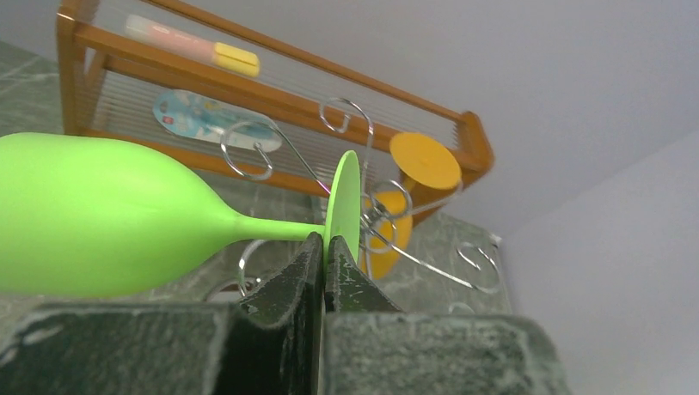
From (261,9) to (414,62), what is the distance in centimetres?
24.6

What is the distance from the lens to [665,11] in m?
0.517

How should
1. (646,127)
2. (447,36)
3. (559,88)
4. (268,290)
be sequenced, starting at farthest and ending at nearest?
(646,127), (559,88), (447,36), (268,290)

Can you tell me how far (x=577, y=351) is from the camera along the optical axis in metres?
0.724

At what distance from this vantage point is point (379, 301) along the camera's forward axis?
0.274 feet

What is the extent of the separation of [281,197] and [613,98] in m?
0.598

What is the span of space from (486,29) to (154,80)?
0.471 metres

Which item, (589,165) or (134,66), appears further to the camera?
(589,165)

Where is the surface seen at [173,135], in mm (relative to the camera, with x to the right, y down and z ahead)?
(-215, -76, 448)

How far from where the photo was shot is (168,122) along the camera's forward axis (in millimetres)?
452

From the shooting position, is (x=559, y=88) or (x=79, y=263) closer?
(x=79, y=263)

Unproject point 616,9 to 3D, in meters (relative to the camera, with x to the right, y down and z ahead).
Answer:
(0.373, -0.262, 0.519)

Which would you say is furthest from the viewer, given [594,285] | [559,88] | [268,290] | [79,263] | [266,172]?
[594,285]

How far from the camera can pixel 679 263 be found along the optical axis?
63.0 cm

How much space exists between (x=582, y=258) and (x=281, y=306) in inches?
34.12

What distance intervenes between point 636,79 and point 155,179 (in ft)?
2.388

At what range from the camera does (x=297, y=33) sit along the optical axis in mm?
561

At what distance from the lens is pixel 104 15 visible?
1.066 feet

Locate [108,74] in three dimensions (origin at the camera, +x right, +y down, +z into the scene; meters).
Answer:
(-0.298, -0.153, 0.451)

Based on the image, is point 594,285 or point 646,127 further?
point 594,285

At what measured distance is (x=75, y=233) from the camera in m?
0.136

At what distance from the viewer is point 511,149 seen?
0.733m

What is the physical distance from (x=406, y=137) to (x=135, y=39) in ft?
0.854
